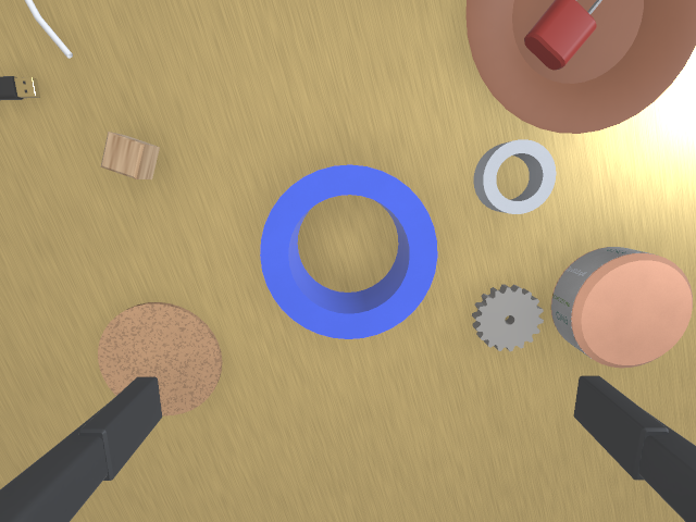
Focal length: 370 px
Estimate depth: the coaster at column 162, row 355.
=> ~29.0cm.
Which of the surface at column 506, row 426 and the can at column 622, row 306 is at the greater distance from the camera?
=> The surface at column 506, row 426.
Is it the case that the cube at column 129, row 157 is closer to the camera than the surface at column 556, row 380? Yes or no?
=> Yes.
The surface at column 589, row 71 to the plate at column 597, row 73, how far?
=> ~0.6cm.
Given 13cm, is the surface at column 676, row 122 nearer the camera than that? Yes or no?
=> No.
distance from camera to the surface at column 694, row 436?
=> ~31.7cm.
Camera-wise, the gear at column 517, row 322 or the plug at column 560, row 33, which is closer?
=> The plug.
